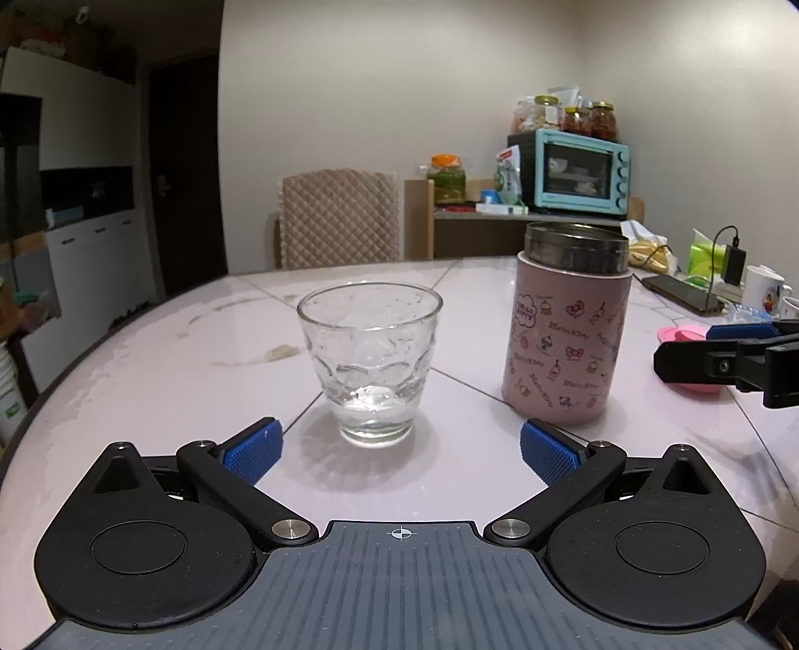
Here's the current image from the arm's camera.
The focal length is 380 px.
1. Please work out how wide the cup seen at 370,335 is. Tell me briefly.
About 7.1 cm across.
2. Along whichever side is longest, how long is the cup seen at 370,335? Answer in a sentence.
I'd guess 10.8 cm.
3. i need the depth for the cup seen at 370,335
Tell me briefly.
18.9 cm, roughly.
